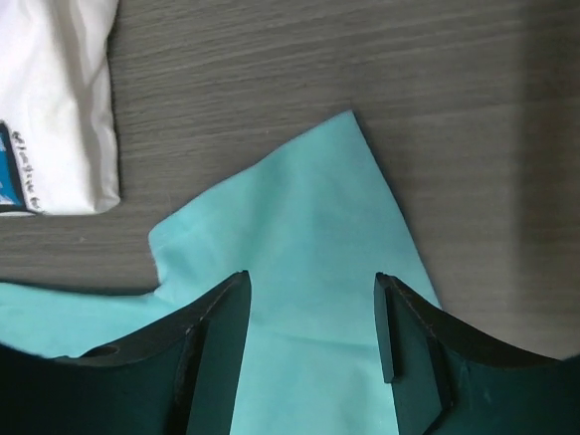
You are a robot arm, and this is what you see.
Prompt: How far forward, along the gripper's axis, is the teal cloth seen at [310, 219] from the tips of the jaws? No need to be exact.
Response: 7 centimeters

